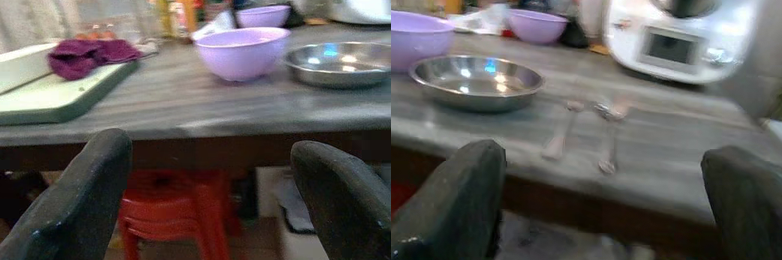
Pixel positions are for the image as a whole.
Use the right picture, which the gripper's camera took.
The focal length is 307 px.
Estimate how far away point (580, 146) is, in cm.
32.3
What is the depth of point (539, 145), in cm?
31.0
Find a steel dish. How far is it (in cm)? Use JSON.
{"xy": [476, 82], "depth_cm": 41.9}
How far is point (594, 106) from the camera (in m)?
0.432
